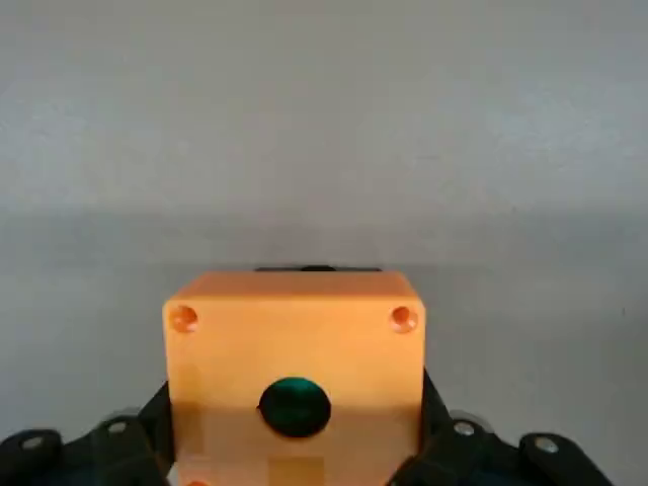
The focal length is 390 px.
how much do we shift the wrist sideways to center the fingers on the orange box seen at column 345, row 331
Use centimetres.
right: 1.5
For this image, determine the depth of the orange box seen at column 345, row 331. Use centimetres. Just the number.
11.4
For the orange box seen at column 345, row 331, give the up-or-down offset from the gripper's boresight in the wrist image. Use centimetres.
up: 3.2
